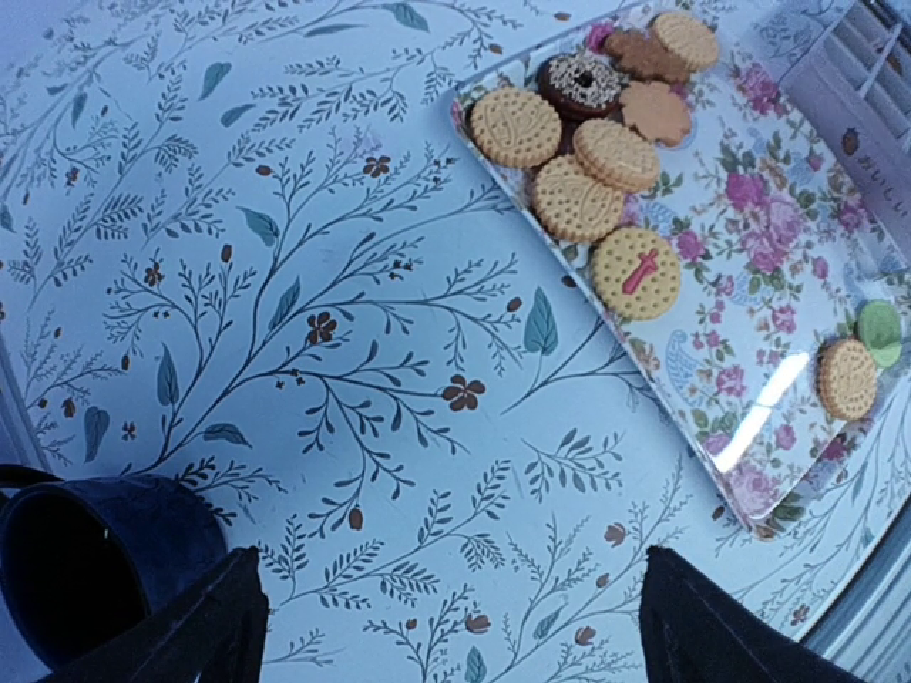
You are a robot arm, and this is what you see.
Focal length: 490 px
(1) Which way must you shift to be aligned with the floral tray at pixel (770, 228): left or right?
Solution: right
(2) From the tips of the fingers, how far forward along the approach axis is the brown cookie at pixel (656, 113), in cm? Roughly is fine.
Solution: 20 centimeters
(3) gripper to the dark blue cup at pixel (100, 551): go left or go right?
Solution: left
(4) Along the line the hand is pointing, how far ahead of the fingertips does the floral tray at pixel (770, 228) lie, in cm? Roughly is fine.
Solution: 18 centimeters
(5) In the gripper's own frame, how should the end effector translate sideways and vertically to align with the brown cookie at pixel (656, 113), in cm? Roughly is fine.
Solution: right by 11 centimeters; up by 10 centimeters
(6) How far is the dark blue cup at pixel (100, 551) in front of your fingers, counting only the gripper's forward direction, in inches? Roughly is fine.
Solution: 2 inches
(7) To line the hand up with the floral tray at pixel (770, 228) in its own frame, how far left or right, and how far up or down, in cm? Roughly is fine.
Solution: right by 19 centimeters; up by 4 centimeters
